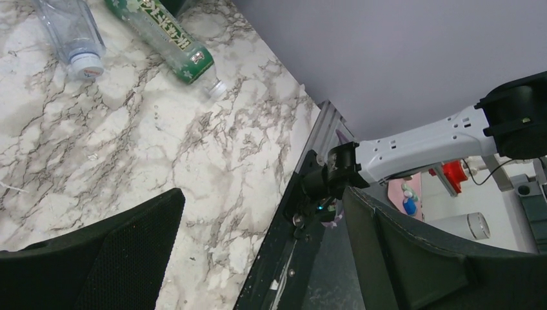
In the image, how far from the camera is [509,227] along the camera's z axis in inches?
85.13

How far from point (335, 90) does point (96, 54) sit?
588mm

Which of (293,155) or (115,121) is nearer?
(115,121)

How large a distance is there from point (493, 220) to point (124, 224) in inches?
112.41

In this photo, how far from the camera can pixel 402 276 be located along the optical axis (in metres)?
0.084

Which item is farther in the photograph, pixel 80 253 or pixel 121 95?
pixel 121 95

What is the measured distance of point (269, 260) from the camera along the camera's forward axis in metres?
0.477

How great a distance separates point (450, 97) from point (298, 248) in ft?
1.717

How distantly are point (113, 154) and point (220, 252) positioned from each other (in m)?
0.203

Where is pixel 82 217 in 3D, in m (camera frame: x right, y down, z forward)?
(-0.220, 0.068, 0.315)

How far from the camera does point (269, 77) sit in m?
0.660

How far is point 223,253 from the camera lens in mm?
422

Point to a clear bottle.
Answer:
(72, 33)

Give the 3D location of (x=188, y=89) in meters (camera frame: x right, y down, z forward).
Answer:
(-0.151, -0.119, 0.481)

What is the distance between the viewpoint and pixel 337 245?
61.4 centimetres

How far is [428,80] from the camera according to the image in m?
0.673

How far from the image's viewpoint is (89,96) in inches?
14.38

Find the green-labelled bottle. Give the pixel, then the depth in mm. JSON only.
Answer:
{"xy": [169, 37], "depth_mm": 421}

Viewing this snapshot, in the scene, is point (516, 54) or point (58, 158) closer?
point (58, 158)
